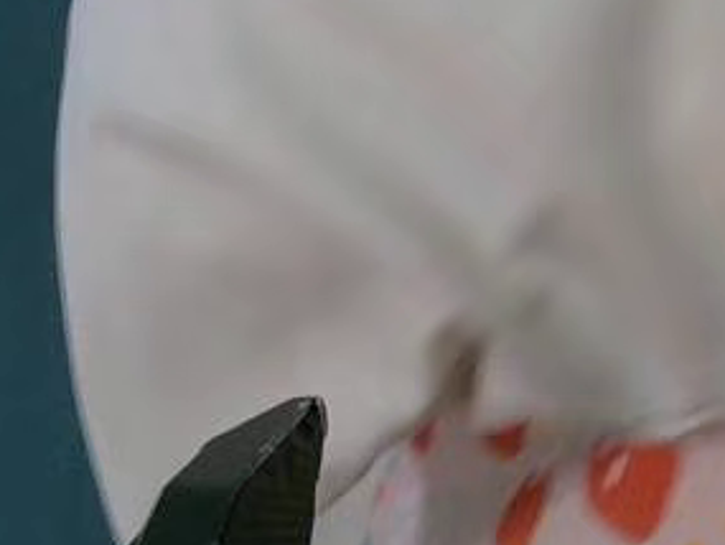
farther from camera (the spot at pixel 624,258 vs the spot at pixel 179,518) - the spot at pixel 624,258
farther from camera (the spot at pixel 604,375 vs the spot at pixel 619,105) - the spot at pixel 604,375
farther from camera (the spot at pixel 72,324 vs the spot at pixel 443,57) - the spot at pixel 72,324
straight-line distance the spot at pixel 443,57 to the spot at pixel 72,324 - 13.1 centimetres
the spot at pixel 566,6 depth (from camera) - 12.6 centimetres
